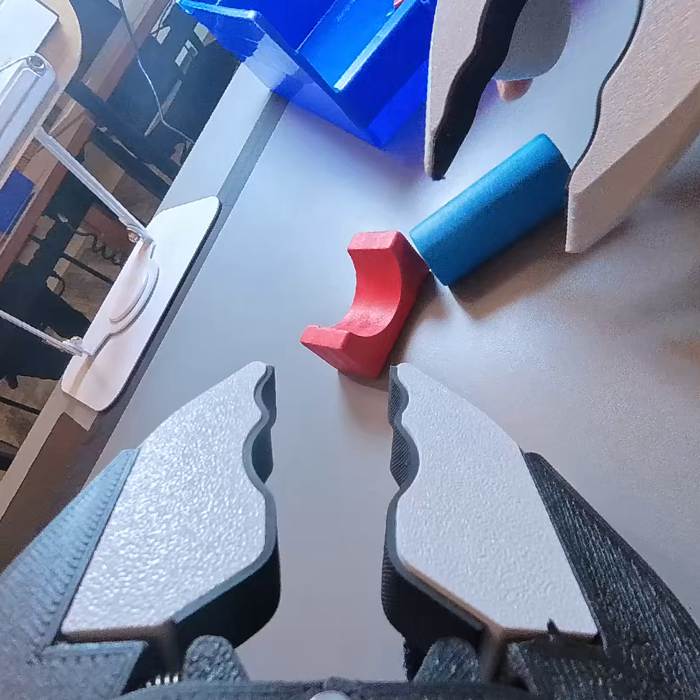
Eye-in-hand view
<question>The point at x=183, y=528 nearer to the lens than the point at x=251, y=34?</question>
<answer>yes</answer>
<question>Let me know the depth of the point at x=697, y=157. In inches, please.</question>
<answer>around 7.1 inches</answer>
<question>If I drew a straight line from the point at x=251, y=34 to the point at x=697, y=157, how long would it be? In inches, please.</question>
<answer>around 9.6 inches</answer>
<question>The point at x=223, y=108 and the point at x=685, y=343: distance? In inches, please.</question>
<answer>around 22.9 inches</answer>
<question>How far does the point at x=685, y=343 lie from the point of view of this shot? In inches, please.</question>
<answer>around 5.9 inches</answer>
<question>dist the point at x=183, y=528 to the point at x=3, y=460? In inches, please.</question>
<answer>around 79.9 inches</answer>
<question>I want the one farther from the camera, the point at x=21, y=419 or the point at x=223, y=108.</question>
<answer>the point at x=21, y=419</answer>
